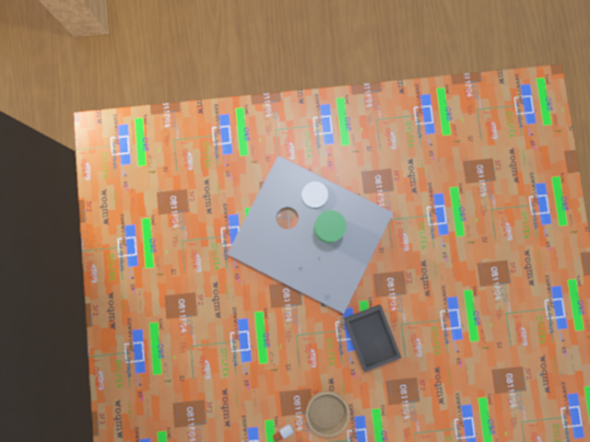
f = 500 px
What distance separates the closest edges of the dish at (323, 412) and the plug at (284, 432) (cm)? 2.9 centimeters
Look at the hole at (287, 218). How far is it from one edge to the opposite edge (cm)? 3.9 centimeters
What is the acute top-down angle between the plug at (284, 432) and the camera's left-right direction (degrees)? 31°
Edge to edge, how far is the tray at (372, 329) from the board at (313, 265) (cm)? 0.8 centimeters
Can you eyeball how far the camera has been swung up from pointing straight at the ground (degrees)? 6°
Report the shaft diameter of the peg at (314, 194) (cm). 4.4 centimeters
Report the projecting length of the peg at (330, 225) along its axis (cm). 5.0 centimeters
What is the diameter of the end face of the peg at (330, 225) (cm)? 5.0 centimeters
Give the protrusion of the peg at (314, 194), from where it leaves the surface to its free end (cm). 0.8 centimeters
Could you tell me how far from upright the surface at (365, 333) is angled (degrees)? 90°
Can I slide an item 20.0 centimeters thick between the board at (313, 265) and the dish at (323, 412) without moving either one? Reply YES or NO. NO
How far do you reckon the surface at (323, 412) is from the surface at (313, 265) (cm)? 24.1 centimeters
